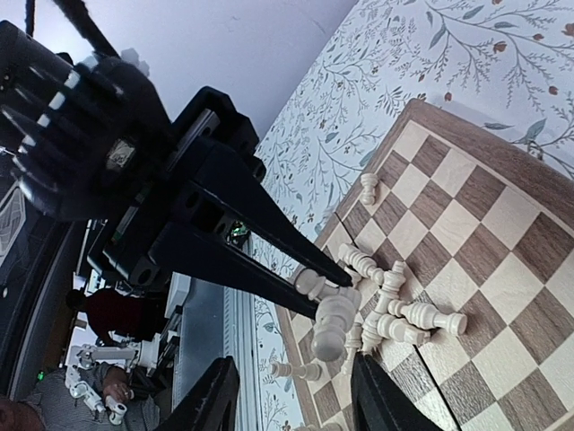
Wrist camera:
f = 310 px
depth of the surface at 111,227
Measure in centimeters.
Approx. 11.8 cm
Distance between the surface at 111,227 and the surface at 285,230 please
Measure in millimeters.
Approx. 76 mm
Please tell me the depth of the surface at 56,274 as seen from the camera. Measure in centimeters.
Approx. 416.1 cm
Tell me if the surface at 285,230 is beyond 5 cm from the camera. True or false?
True
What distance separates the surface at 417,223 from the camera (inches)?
Approx. 8.6 in
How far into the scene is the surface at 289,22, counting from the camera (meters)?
Approx. 0.604 m
